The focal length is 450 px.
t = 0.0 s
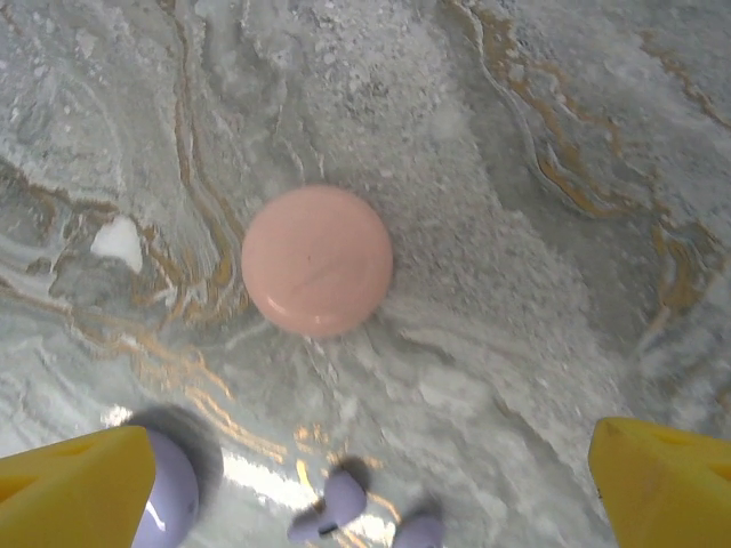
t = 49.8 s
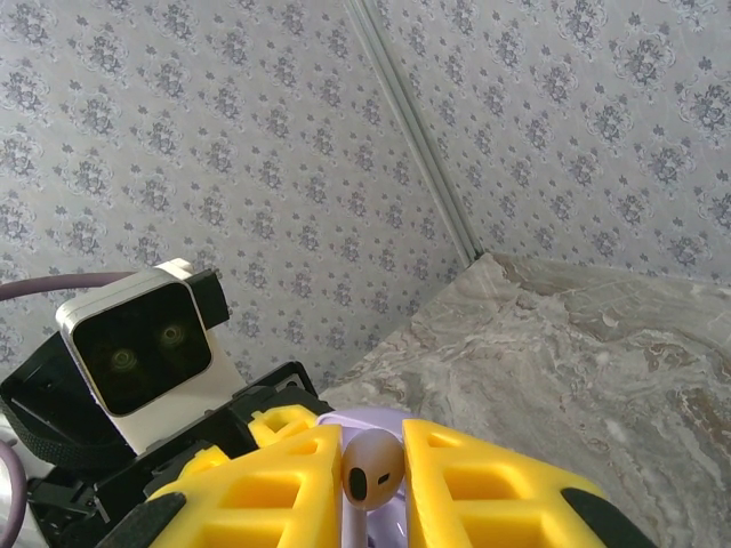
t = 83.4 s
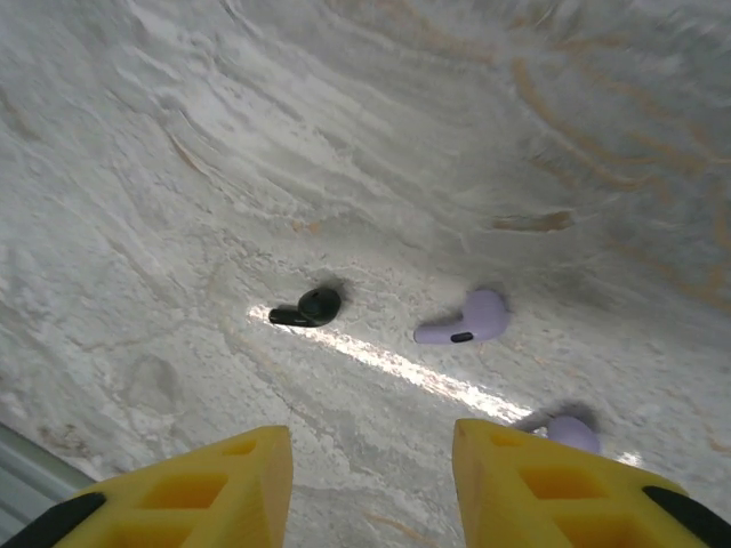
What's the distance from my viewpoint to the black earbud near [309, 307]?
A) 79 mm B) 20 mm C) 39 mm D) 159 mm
D)
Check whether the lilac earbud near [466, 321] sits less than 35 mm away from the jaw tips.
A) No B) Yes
A)
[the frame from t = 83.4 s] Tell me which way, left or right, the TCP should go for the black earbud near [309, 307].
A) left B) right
A)
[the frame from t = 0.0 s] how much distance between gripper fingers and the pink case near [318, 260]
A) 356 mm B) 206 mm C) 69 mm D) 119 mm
C)
